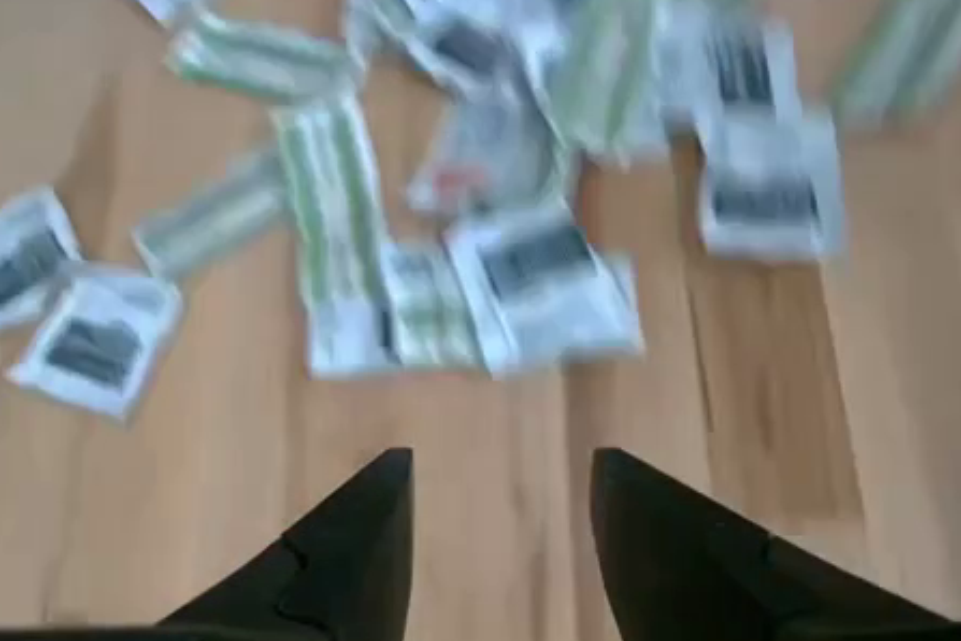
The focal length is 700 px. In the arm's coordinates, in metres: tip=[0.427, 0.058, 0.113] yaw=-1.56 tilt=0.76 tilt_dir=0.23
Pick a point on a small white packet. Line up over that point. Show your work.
Small white packet: at (18, 246)
Spot straight below the gripper: (557, 550)
Error right in the image ≈ -0.215 m
Error up in the image ≈ 0.124 m
Image right, in the arm's axes = (cos(yaw), sin(yaw)) = (cos(-1.56), sin(-1.56)) = (0.011, -1.000)
Image up, in the arm's axes = (-sin(yaw), cos(yaw)) = (1.000, 0.011)
Move = error right * image right + error up * image up = -0.215 * (0.011, -1.000) + 0.124 * (1.000, 0.011) = (0.122, 0.216) m
New position = tip + move = (0.427, 0.058) + (0.122, 0.216) = (0.549, 0.274) m
Length of the move = sqrt(0.122^2 + 0.216^2) = 0.248 m
Lined up before moving (within 0.02 m)? 0.248 >= 0.02, so no
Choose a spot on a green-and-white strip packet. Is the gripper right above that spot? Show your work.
Green-and-white strip packet: at (901, 74)
Spot straight below the gripper: (557, 550)
Error right in the image ≈ 0.134 m
Error up in the image ≈ 0.164 m
Image right, in the arm's axes = (cos(yaw), sin(yaw)) = (cos(-1.56), sin(-1.56)) = (0.011, -1.000)
Image up, in the arm's axes = (-sin(yaw), cos(yaw)) = (1.000, 0.011)
Move = error right * image right + error up * image up = 0.134 * (0.011, -1.000) + 0.164 * (1.000, 0.011) = (0.165, -0.132) m
New position = tip + move = (0.427, 0.058) + (0.165, -0.132) = (0.592, -0.074) m
Length of the move = sqrt(0.165^2 + (-0.132)^2) = 0.211 m
Lined up (within 0.02 m)? 0.211 >= 0.02, so no
